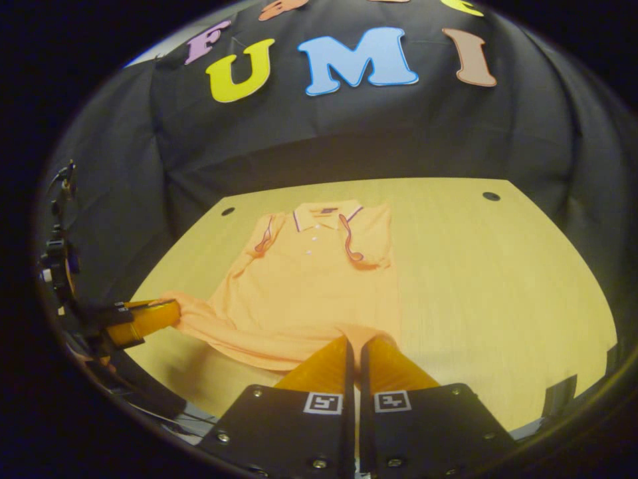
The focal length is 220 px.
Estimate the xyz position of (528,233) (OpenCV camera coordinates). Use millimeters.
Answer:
(441, -19, 288)

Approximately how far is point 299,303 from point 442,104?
0.692 meters

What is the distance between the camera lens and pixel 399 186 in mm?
564

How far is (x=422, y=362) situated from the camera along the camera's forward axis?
0.194 meters

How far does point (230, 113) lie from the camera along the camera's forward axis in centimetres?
61.4

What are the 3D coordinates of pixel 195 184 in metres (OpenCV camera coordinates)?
(-0.593, -0.288, 0.849)

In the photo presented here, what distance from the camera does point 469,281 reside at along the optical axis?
26.5 cm

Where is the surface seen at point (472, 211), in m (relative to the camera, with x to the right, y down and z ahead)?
(0.350, -0.077, 0.395)

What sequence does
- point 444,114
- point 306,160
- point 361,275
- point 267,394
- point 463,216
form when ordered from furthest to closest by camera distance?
1. point 306,160
2. point 444,114
3. point 463,216
4. point 361,275
5. point 267,394

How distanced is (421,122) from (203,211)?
97.1 cm

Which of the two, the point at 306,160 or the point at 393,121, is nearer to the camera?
the point at 393,121

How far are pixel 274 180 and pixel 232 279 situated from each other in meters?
0.477

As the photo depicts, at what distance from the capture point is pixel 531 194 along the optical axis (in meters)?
0.462

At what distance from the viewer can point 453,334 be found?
20.9 cm

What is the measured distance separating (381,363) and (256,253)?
372 millimetres

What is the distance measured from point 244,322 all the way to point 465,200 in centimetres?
57.3

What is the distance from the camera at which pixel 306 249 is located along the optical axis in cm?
41.9

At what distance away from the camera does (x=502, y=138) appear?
411mm

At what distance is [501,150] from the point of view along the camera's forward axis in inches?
17.25

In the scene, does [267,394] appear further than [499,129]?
No

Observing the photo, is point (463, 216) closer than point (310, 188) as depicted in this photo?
Yes

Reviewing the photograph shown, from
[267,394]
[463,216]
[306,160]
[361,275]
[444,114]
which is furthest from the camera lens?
[306,160]

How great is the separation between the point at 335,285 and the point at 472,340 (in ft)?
0.747
